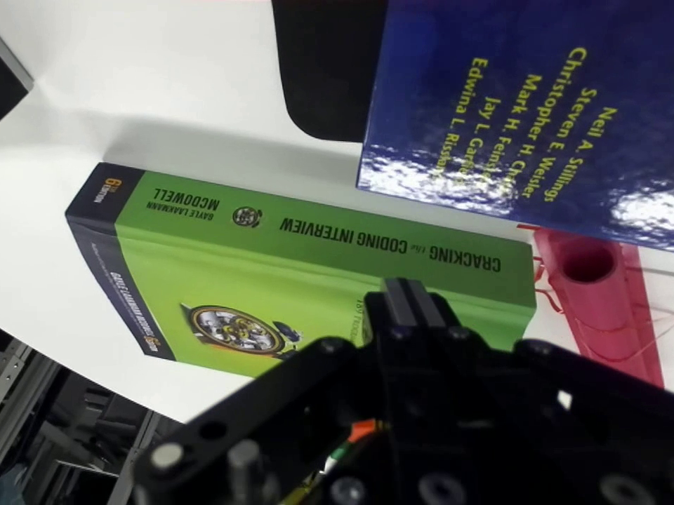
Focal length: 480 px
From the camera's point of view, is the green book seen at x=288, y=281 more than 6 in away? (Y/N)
Y
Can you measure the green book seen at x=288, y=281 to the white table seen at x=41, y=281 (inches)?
11.7 in
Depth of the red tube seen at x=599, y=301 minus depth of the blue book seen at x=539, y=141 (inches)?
3.4 in
